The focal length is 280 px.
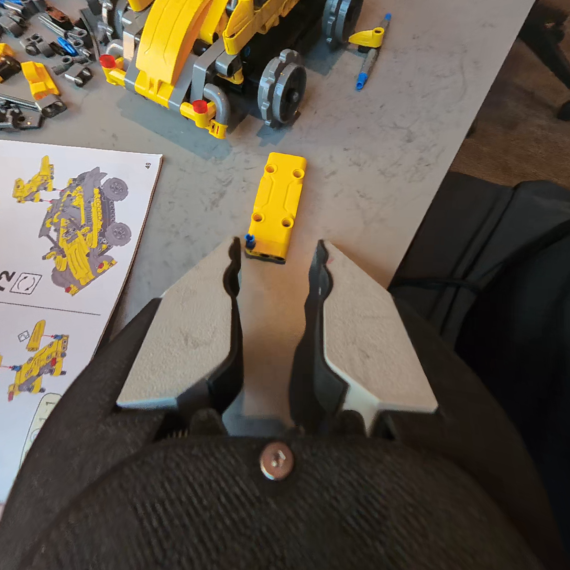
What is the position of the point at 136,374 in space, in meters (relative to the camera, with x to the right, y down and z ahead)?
(-0.037, 0.022, 0.070)

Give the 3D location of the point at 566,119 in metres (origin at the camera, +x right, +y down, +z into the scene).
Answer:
(1.026, -0.607, 0.993)

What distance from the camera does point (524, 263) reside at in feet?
0.78

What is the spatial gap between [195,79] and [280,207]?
81 mm

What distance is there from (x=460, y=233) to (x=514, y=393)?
0.15 metres

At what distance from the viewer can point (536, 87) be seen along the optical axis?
3.399 ft

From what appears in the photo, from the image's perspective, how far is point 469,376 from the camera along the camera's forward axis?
0.07 metres

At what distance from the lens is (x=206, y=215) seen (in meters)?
0.16

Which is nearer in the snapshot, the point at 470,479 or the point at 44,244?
the point at 470,479

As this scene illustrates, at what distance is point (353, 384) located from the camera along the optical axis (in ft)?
0.23

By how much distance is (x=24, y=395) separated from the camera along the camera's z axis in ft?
0.40

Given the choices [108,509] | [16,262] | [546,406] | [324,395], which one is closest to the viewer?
[108,509]

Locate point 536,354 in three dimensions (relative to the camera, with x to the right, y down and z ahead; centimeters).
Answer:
(16.5, 4.5, 18.9)

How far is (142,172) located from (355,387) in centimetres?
16.8

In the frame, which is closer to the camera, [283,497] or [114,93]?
[283,497]

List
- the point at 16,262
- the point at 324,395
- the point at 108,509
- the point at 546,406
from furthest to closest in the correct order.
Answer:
1. the point at 546,406
2. the point at 16,262
3. the point at 324,395
4. the point at 108,509

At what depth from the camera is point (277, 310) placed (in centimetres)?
14.6

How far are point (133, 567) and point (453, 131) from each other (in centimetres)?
23.3

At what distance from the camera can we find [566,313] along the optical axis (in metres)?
0.19

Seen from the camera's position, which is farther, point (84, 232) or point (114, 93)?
point (114, 93)

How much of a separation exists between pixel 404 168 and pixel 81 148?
0.20 metres

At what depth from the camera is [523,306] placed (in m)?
0.21

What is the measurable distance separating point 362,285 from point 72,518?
9.0cm
